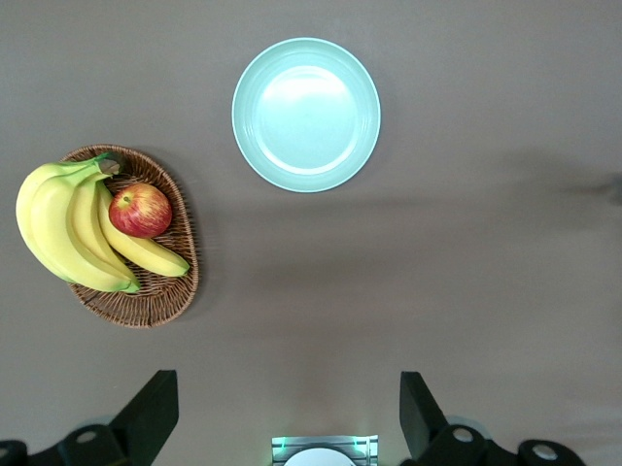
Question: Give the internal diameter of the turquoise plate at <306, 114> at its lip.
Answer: About 185 mm

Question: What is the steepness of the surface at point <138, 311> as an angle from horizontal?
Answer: About 29°

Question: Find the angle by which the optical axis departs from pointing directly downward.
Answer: About 16°

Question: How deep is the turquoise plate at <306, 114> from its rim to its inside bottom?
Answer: About 19 mm

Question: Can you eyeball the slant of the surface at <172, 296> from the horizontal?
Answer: About 27°

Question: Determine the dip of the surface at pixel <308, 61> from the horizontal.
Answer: About 15°

